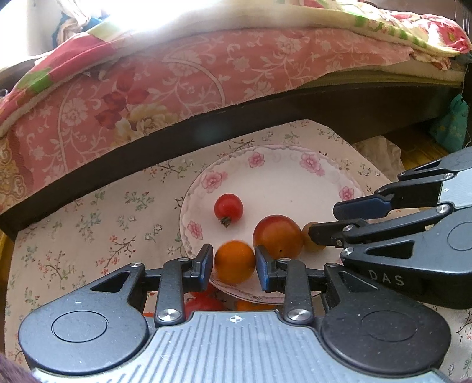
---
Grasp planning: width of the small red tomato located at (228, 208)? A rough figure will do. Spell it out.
Three centimetres
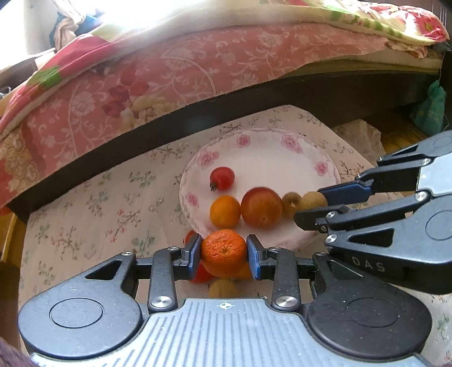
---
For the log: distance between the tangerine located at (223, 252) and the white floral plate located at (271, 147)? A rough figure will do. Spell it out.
Nineteen centimetres
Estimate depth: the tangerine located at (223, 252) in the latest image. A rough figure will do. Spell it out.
Thirteen centimetres
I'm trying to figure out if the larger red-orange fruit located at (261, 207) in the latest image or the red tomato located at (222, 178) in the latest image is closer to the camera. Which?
The larger red-orange fruit
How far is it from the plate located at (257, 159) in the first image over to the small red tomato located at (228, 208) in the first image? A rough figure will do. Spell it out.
Eight centimetres
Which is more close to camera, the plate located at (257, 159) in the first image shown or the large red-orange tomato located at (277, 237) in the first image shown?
The large red-orange tomato
